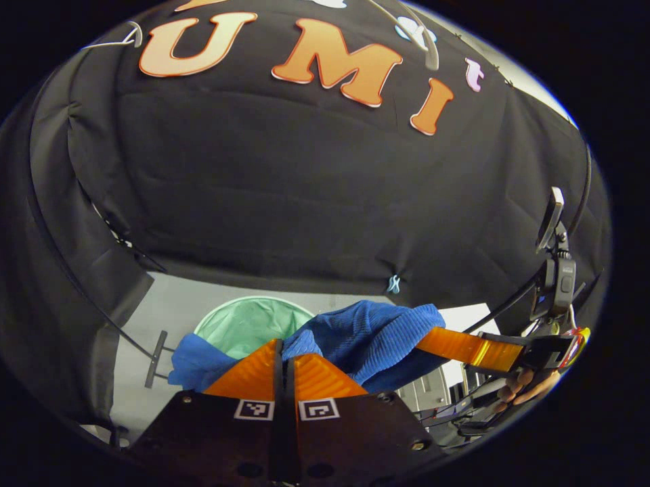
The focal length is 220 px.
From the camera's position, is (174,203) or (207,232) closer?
(174,203)

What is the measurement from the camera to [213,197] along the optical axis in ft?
2.106

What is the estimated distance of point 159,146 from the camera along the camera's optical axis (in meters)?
0.437

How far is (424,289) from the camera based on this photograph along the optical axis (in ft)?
4.204

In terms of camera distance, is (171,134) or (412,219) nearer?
(171,134)

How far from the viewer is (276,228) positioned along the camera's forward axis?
81.8cm

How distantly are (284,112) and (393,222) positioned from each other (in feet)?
2.308

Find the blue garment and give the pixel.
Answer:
[375, 332]

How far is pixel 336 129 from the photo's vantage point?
0.583 meters

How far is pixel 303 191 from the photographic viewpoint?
725mm

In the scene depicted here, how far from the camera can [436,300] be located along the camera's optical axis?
126.0 centimetres

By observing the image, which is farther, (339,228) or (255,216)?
(339,228)

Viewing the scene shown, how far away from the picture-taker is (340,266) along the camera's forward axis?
110.0 centimetres

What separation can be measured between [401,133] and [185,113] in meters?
0.697

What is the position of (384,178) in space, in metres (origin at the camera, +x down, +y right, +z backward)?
(-0.280, 0.234, -0.776)

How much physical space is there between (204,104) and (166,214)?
465mm

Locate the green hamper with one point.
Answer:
[241, 321]

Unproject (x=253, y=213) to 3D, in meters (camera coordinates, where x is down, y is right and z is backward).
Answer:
(-0.125, -0.254, -0.739)

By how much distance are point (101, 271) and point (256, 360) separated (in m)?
0.861
